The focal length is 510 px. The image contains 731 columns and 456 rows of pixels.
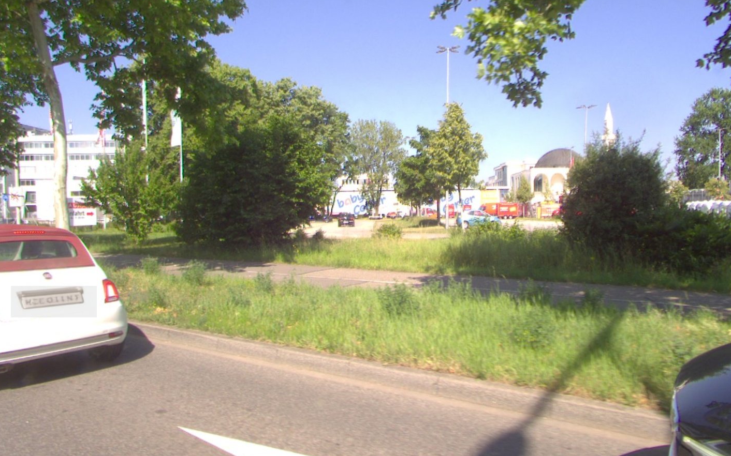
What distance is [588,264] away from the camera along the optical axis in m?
12.3

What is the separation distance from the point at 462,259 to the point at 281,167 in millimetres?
8248

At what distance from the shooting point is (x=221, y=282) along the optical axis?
10.4 metres

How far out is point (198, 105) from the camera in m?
15.2

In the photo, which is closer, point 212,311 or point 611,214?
point 212,311

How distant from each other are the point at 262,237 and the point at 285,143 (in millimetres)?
3538

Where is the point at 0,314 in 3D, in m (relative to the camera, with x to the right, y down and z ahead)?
(-3.24, 0.74, 4.74)

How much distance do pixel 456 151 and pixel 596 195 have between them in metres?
10.0

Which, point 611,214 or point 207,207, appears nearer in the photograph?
point 611,214

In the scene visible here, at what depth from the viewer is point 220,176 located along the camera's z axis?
18.3 meters

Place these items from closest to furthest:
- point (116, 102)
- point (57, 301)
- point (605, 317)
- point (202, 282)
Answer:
point (57, 301)
point (605, 317)
point (202, 282)
point (116, 102)

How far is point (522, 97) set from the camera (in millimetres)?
6632

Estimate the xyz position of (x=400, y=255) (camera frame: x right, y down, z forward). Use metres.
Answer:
(1.09, 0.83, 15.65)

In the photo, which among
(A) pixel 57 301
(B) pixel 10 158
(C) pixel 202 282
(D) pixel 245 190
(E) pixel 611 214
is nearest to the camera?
(A) pixel 57 301

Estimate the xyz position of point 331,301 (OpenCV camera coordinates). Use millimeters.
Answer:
(-516, 1084, 7859)

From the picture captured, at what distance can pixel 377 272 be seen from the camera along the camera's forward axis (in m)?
13.9

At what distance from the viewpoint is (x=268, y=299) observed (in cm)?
850

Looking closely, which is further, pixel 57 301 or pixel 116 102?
pixel 116 102

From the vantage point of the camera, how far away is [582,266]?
1241 cm

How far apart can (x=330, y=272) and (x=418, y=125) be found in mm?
27573

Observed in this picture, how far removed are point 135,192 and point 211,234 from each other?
28.5 feet

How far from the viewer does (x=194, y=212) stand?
2087 centimetres

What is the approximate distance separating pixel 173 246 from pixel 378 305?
19970 mm
